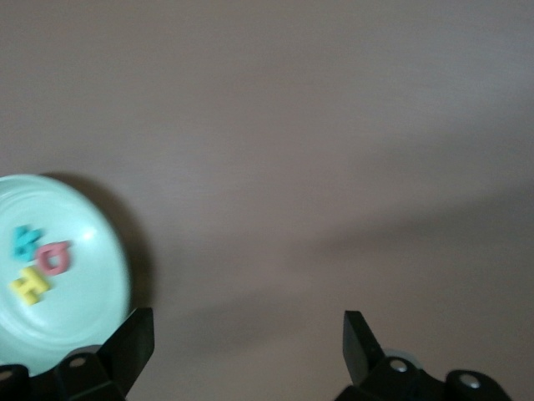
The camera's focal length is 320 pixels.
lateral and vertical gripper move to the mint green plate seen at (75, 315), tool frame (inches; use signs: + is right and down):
-7.3, 2.5
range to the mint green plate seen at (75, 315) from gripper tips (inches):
9.8
